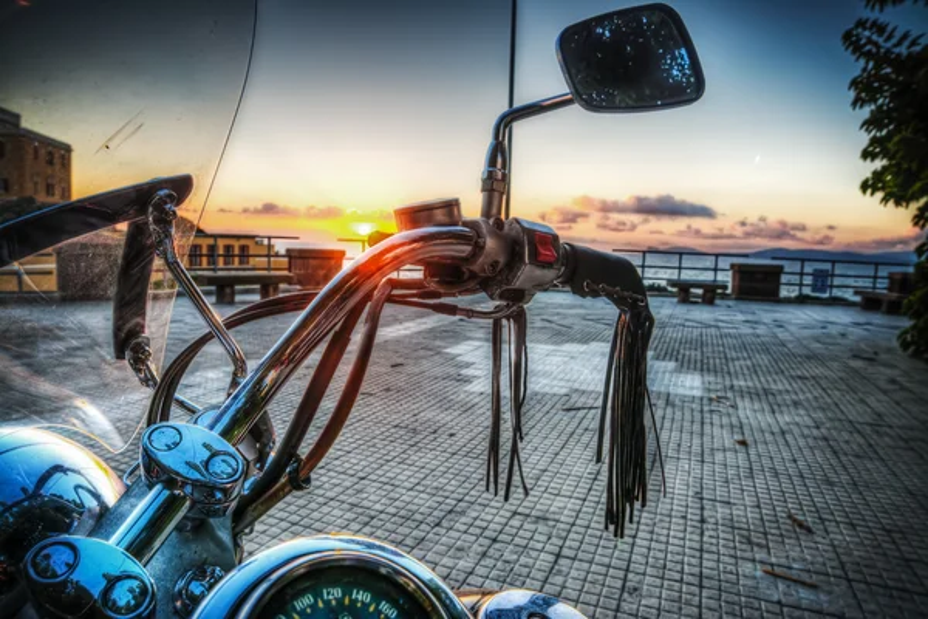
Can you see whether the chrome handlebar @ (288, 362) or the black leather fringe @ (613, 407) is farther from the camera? black leather fringe
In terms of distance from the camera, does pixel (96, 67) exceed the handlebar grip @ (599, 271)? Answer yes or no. No.
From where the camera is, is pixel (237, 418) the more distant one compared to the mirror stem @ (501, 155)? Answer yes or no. No.
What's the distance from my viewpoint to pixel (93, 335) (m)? 0.688
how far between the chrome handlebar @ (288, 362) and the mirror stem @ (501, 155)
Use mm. 331
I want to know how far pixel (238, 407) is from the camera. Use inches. 20.3
